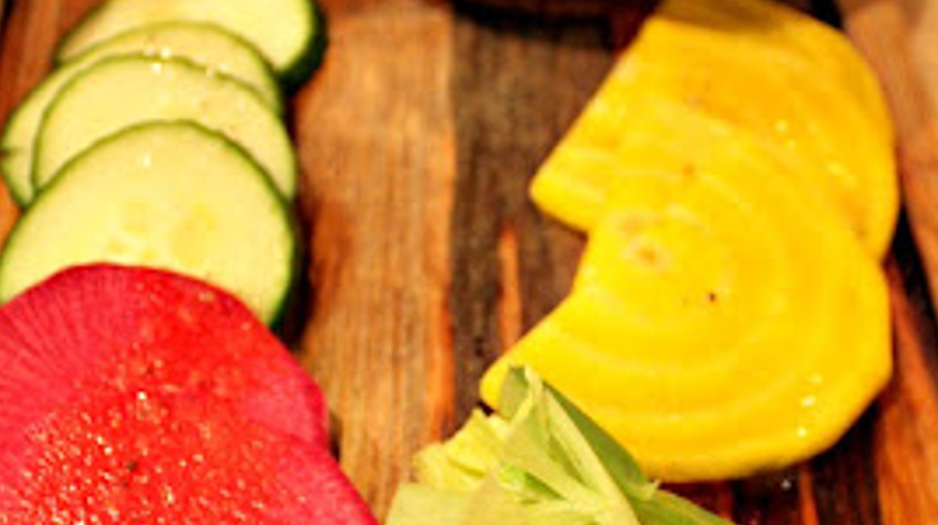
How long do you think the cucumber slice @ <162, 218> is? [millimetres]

44 mm

